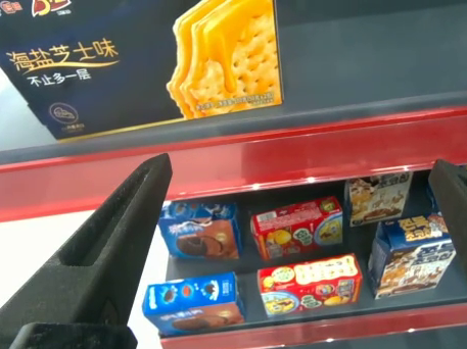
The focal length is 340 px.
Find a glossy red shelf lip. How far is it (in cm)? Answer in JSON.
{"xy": [390, 143], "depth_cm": 22.6}
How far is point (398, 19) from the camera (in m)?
0.294
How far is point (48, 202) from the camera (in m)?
0.231
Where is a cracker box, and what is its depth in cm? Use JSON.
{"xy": [305, 286], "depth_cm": 45.8}
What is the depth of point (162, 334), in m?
0.490
